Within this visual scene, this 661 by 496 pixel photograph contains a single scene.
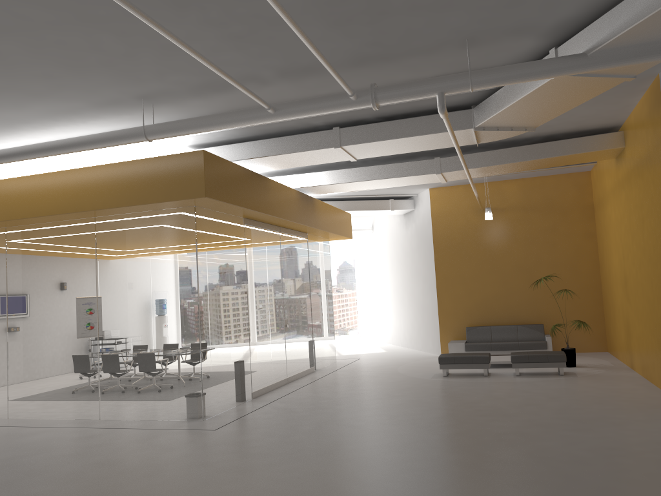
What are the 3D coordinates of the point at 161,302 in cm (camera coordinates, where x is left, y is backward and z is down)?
(266, -897, 86)

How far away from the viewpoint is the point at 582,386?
9.67 meters

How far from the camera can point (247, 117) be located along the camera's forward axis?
709 cm

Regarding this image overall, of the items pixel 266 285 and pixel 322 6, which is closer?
pixel 322 6

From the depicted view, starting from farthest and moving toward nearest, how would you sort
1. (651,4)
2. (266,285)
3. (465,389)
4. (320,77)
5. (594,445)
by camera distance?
1. (266,285)
2. (465,389)
3. (320,77)
4. (594,445)
5. (651,4)

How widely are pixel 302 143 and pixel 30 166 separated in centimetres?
542

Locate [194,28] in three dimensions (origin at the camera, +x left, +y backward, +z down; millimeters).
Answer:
(1350, -5686, -2183)

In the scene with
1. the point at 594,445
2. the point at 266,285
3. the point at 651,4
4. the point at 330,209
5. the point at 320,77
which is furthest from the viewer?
the point at 330,209

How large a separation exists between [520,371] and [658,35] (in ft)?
25.4

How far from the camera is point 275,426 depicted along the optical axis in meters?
7.99

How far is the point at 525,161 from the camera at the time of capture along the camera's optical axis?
35.0 feet

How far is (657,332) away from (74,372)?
30.7ft

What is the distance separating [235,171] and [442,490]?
5928mm

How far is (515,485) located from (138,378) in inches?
240

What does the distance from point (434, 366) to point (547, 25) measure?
876cm

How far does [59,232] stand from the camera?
380 inches

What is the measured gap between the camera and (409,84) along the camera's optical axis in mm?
6493

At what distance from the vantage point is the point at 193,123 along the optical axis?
7306 millimetres

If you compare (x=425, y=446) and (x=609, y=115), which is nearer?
(x=425, y=446)

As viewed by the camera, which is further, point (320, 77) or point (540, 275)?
point (540, 275)

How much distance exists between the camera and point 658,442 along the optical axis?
617 cm

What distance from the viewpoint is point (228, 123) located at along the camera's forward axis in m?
7.18

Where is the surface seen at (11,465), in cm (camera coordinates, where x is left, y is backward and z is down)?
(377, -676, 257)
